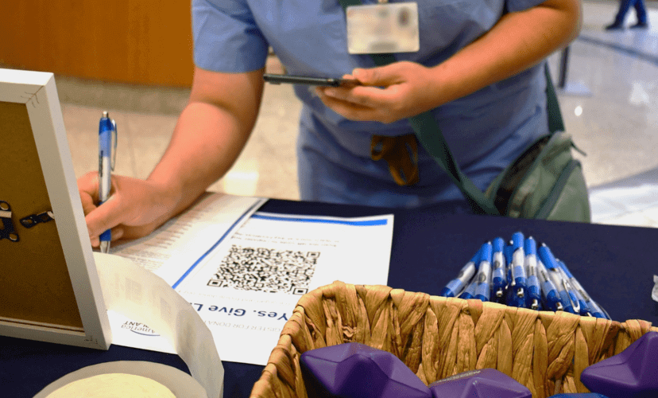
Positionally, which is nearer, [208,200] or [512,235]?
[512,235]

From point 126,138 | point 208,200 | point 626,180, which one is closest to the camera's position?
point 208,200

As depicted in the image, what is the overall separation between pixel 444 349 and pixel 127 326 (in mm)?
300

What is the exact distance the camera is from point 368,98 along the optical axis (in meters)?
0.66

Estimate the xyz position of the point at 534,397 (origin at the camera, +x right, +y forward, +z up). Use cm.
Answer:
(16, 39, -15)

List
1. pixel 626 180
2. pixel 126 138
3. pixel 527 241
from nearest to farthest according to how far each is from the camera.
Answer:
pixel 527 241
pixel 626 180
pixel 126 138

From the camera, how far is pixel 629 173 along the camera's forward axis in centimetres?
230

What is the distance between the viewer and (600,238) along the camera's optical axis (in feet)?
2.12

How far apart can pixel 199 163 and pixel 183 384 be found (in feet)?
1.43

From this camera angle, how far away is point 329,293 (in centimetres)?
40

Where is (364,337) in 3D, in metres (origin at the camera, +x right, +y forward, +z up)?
(0.03, 0.41, -0.11)

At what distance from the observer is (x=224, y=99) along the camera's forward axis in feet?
2.72

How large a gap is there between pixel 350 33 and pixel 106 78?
2.63 m

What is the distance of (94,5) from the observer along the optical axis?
279 cm

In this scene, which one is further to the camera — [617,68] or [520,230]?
[617,68]

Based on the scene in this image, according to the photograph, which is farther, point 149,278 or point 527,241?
point 527,241

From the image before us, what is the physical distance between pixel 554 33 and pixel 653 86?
3.19 m

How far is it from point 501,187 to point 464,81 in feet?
0.62

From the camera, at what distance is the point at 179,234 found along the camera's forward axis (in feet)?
2.22

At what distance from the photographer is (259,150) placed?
8.34ft

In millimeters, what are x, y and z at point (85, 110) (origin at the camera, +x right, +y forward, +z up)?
(-1427, 3016, 519)

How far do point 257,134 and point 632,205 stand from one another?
1757 millimetres

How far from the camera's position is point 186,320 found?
15.5 inches
